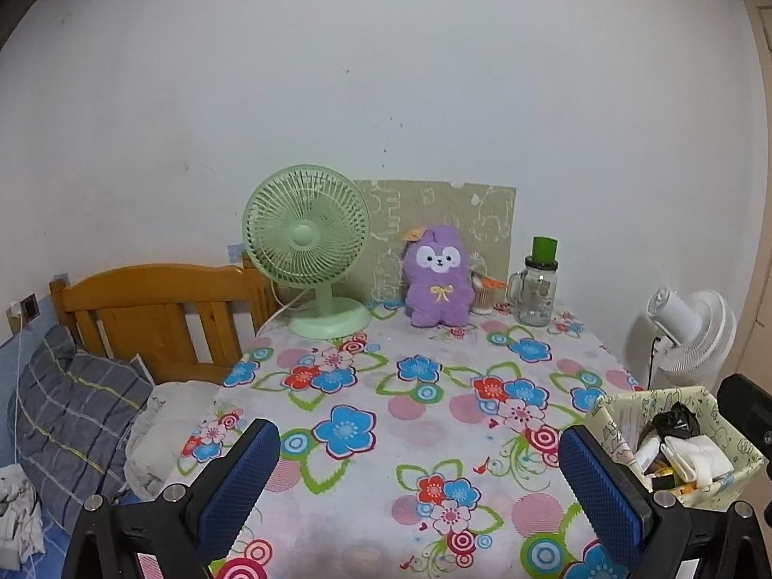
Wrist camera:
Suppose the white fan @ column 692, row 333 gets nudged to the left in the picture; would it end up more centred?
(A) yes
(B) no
A
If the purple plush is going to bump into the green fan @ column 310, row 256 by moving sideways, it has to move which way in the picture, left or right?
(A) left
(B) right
A
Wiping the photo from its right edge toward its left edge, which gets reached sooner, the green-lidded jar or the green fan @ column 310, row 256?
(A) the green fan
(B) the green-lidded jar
B
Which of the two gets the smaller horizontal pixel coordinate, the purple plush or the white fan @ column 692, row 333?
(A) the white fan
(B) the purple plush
B
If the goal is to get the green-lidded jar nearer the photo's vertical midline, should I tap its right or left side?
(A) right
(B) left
A
